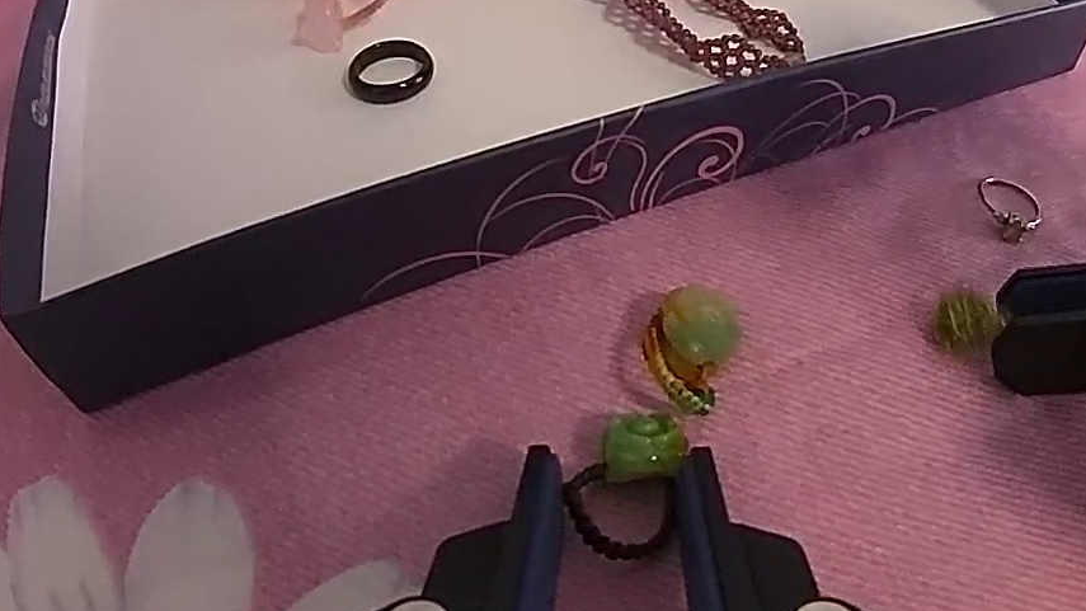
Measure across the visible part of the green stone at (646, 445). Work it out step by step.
Physical span ≈ 1.4 cm
Endpoints: (602, 451), (687, 440)
Apparent span = √((687 - 602)² + (451 - 440)²) = 86 px
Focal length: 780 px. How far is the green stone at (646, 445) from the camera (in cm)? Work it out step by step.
Distance from the camera = focal length × physical span / apparent span = 780 × 1.4 / 86 = 12.7 cm
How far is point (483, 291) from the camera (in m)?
0.153
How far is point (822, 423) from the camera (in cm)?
13.9
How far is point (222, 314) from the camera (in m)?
0.128
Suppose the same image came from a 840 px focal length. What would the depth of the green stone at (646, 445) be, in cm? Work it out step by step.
Distance from the camera = focal length × physical span / apparent span = 840 × 1.4 / 86 = 13.7 cm
